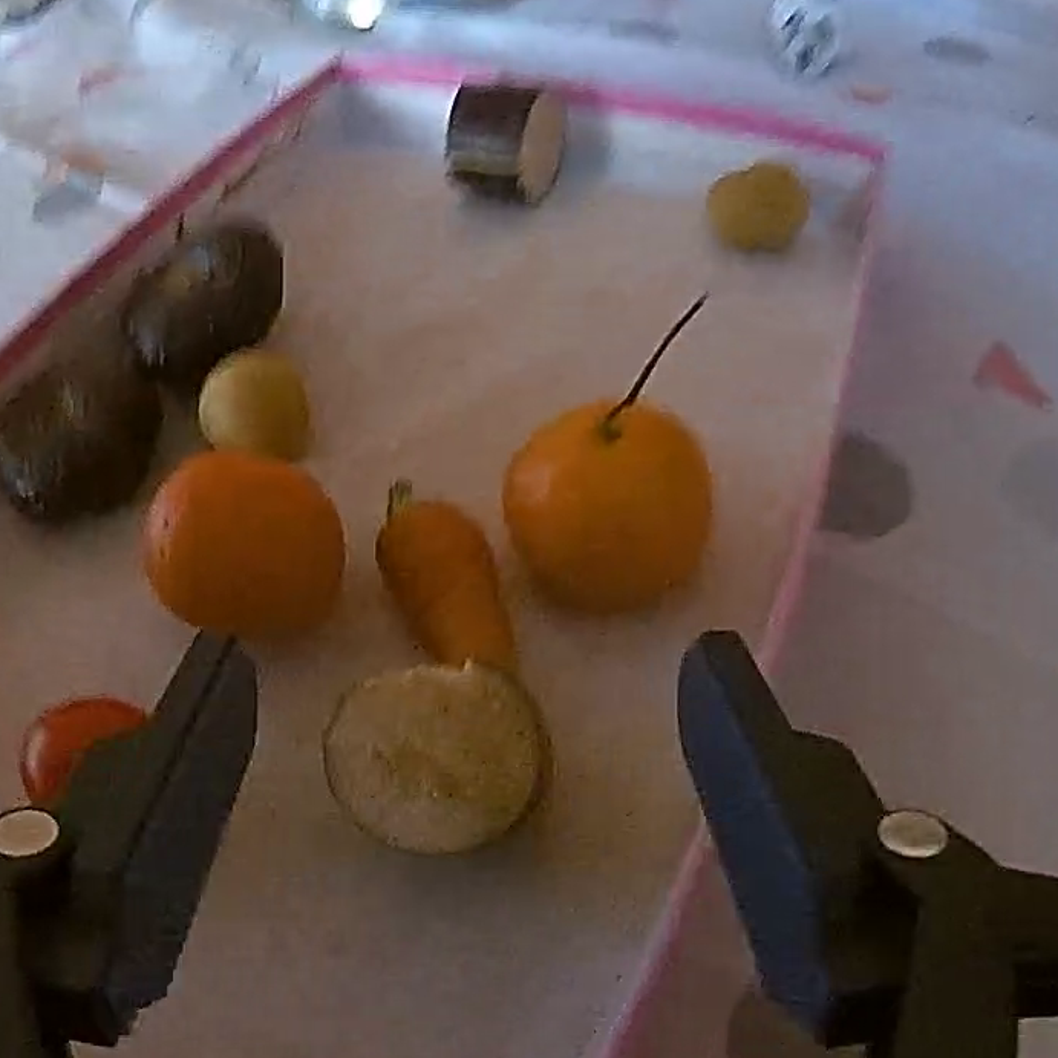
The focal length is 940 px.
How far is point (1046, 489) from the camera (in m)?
0.20
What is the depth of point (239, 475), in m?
0.17
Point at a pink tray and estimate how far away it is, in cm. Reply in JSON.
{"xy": [378, 1044], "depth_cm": 12.6}
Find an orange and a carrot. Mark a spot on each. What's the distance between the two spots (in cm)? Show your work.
Orange: pixel (242, 533), depth: about 16.5 cm
Carrot: pixel (429, 547), depth: about 17.6 cm
Gap in the image plane: about 3.4 cm
Depth gap = 17.6 - 16.5 = 1.1 cm
Distance = sqrt(gap in the image plane^2 + depth gap^2) = sqrt(3.4^2 + 1.1^2) = 3.6 cm
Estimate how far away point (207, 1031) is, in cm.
12.8
